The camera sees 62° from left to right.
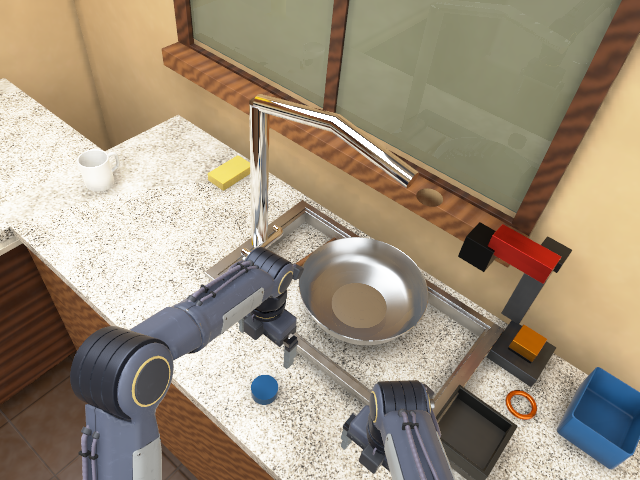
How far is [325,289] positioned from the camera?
1.374 metres

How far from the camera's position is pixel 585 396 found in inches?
48.61

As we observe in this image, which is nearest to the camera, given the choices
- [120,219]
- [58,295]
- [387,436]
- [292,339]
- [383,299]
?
[387,436]

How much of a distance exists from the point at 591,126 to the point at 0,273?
5.464ft

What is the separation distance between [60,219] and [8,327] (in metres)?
0.550

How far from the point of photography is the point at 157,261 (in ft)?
4.632

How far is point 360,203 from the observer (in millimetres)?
1645

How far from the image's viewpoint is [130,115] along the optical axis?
232.7 centimetres

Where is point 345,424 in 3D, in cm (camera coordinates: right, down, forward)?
(4.2, 30.4, 87.3)

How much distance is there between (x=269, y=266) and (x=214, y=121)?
1209mm

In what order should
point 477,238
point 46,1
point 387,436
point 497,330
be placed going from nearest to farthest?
point 387,436, point 477,238, point 497,330, point 46,1

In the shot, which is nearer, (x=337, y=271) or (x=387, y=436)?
(x=387, y=436)

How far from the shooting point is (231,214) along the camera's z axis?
1.554 m

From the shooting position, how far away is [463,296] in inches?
55.80

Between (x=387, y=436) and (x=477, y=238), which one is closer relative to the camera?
(x=387, y=436)

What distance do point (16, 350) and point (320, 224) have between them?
1196 millimetres

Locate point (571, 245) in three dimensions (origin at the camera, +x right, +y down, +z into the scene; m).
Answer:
(0.588, 0.013, 1.239)

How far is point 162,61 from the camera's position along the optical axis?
193.6 cm

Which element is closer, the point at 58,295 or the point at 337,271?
the point at 337,271

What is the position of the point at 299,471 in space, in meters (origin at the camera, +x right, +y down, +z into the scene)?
(-0.042, 0.469, 1.074)

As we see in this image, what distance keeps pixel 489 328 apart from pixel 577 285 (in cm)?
23.6

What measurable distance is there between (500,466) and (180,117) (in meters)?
1.458

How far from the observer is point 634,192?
107.7 centimetres
